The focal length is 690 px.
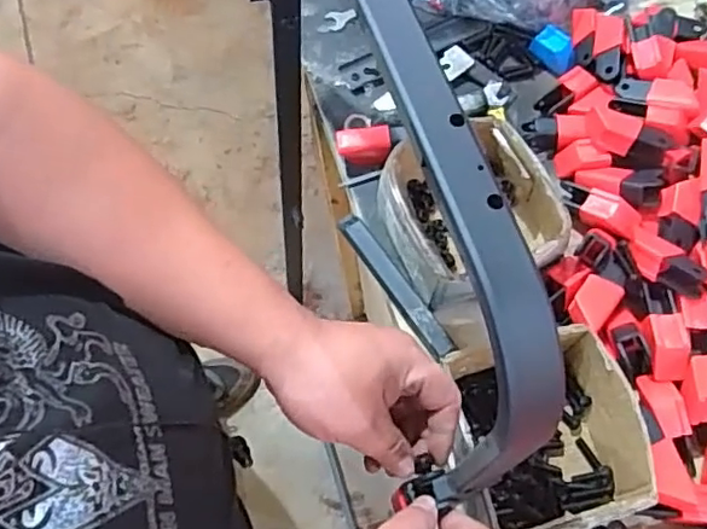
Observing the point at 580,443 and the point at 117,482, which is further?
the point at 580,443

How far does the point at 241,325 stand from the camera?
1.335 feet

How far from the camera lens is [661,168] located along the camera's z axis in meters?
0.663

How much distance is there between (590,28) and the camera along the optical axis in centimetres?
73.5

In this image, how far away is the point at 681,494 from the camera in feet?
1.726

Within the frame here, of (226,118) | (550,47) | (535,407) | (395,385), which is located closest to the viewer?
(535,407)

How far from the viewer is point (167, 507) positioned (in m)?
0.313

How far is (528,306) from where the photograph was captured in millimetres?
323

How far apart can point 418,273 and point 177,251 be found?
0.282 m

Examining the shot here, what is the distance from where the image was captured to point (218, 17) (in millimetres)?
1778

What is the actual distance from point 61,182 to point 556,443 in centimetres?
44.0

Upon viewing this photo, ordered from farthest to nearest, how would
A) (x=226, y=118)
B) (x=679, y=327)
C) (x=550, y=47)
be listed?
(x=226, y=118) > (x=550, y=47) > (x=679, y=327)

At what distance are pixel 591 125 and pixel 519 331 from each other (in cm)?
41.5

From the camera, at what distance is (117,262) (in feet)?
1.241

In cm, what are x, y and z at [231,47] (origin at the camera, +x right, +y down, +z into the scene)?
(-30.9, -55.8, 176.1)

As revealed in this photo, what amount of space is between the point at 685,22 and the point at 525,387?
23.93 inches

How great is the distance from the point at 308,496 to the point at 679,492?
872 millimetres

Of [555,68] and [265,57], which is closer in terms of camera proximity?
[555,68]

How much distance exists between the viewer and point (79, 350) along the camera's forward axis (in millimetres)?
319

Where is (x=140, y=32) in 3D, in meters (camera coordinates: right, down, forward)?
(-0.543, -0.602, 1.789)

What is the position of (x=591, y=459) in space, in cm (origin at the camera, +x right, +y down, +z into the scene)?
(20.4, 16.6, 58.0)

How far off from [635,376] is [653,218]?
0.158 meters

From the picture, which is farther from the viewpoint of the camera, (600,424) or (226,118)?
(226,118)
